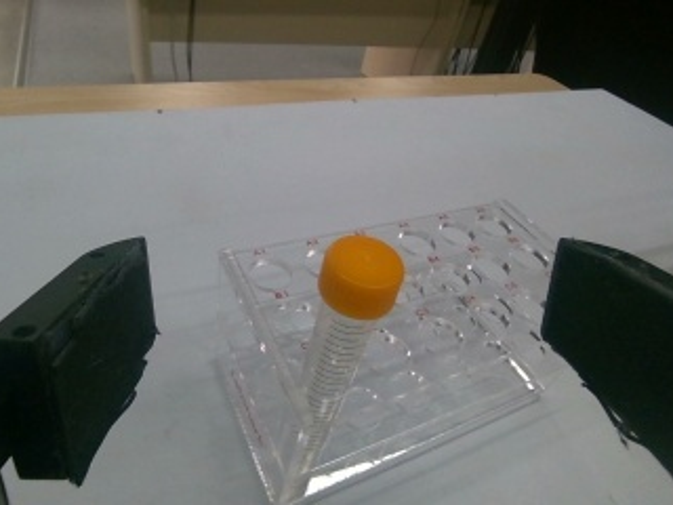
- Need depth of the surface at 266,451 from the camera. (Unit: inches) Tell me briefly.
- The distance between the lens and the surface at 266,451 is 7.1 inches.
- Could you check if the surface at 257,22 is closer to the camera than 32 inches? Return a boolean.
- false
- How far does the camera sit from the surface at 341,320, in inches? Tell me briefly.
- From the viewpoint of this photo, the surface at 341,320 is 4.7 inches away.
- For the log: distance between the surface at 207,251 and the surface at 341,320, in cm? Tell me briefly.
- Between the surface at 207,251 and the surface at 341,320, the distance is 18.0 centimeters.
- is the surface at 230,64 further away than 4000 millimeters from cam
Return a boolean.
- false
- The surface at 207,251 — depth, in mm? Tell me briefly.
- The surface at 207,251 lies at roughly 279 millimeters from the camera.
